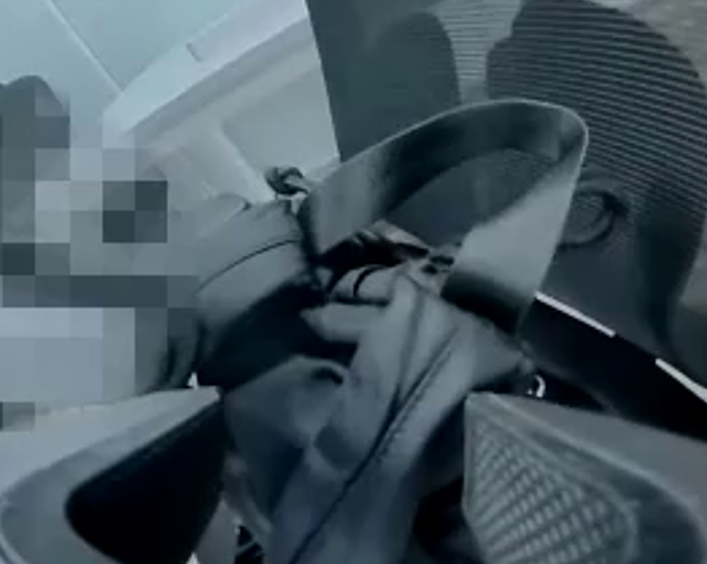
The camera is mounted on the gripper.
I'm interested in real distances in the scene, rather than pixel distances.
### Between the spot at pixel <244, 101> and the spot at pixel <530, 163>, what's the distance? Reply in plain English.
About 42.5 centimetres, straight-line.

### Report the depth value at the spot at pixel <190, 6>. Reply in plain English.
The depth is 115.5 centimetres.

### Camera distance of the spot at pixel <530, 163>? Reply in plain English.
That's 26.8 centimetres.

